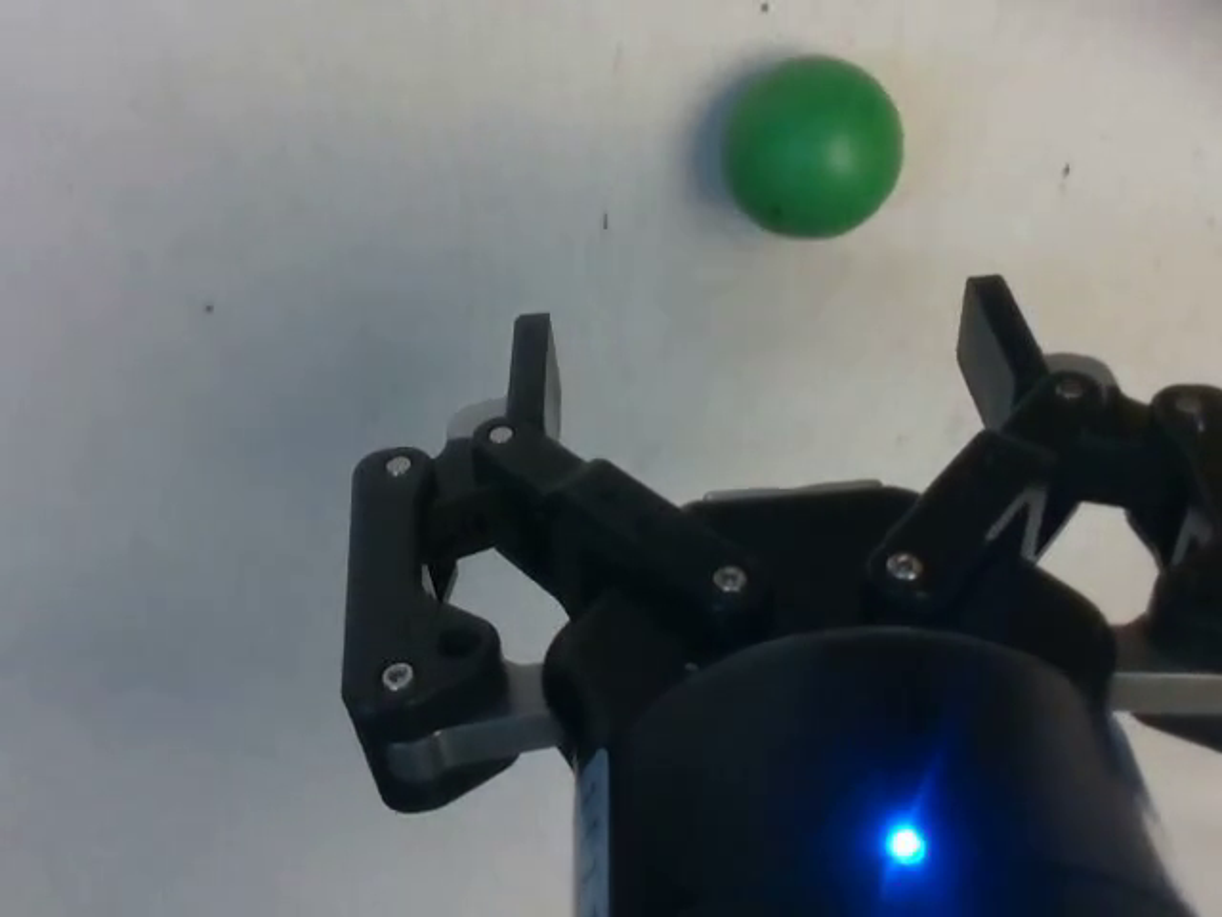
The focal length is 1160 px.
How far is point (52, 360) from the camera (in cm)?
33.7
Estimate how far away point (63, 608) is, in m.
0.40
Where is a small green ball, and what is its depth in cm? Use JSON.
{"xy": [814, 144], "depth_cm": 26.8}
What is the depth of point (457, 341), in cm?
34.0
